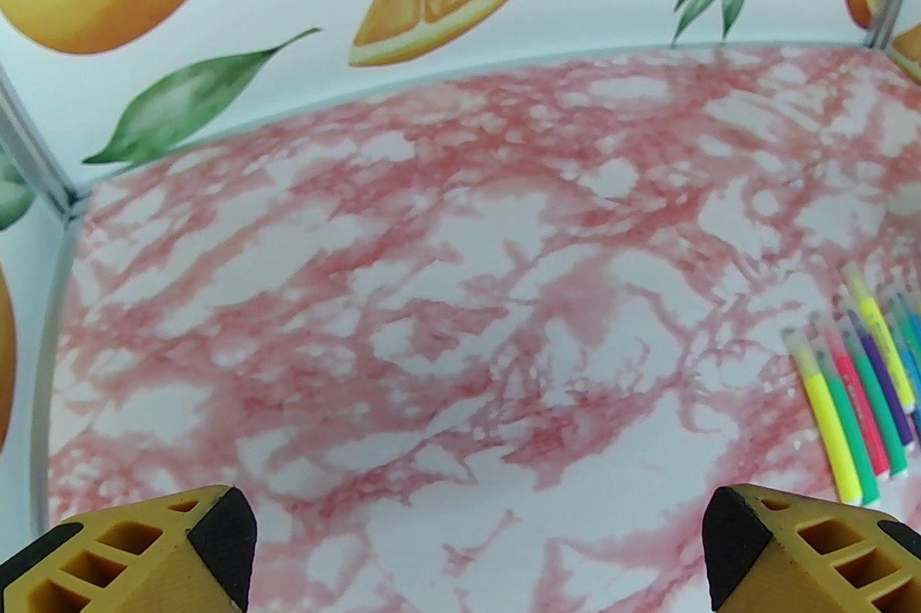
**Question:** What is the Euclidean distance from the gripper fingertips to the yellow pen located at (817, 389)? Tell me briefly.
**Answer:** 30.0 centimeters, roughly.

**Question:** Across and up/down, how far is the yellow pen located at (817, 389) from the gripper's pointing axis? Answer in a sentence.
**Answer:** Move 23.6 centimeters right and 11.7 centimeters down.

